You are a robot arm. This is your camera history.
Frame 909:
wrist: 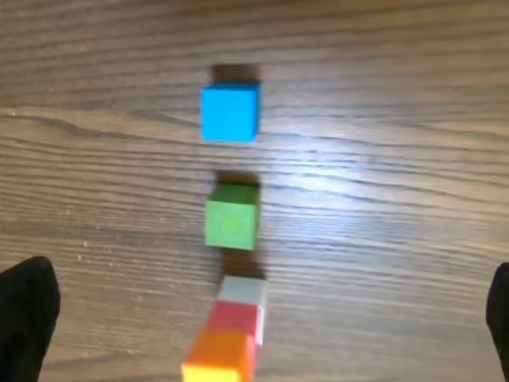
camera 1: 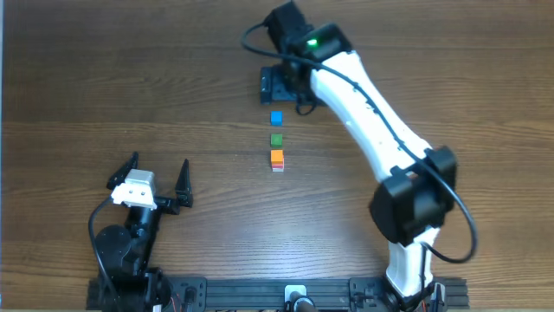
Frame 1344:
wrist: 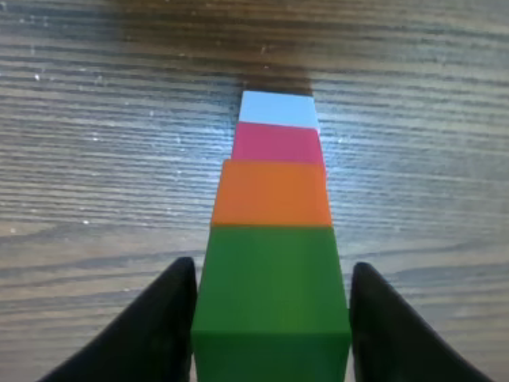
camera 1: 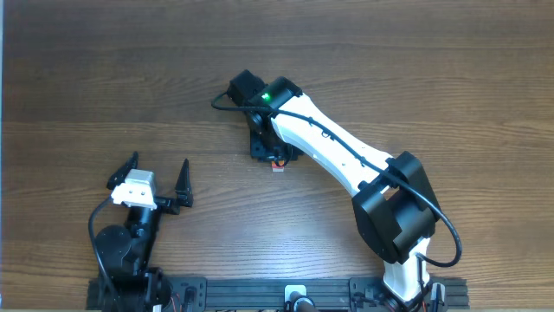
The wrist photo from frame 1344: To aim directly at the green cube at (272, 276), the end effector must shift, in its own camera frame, up.
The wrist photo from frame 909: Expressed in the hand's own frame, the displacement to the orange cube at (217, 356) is 1 inch left, 4 inches down and 2 inches forward.
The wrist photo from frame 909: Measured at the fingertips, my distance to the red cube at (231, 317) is 6 inches.
